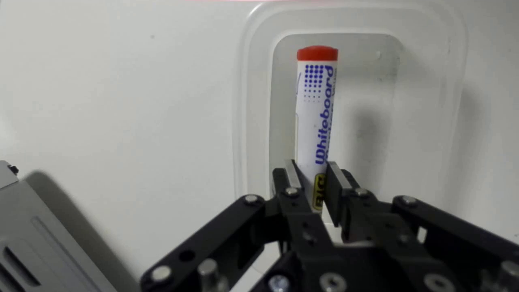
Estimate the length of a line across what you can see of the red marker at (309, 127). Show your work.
True size ≈ 1.8 cm
Edges: (295, 127), (331, 129)
Apparent size = √((331 − 295)² + (129 − 127)²) = 36 px
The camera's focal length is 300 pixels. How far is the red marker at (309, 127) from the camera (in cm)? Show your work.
Distance from the camera = focal length × true size ÷ apparent size = 300 × 1.8 ÷ 36 = 15.0 cm
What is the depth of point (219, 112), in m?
0.229
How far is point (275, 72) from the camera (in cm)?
21.2
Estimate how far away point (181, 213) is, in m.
0.265
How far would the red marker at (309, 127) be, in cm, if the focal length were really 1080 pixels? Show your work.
Distance from the camera = focal length × true size ÷ apparent size = 1080 × 1.8 ÷ 36 = 54.0 cm
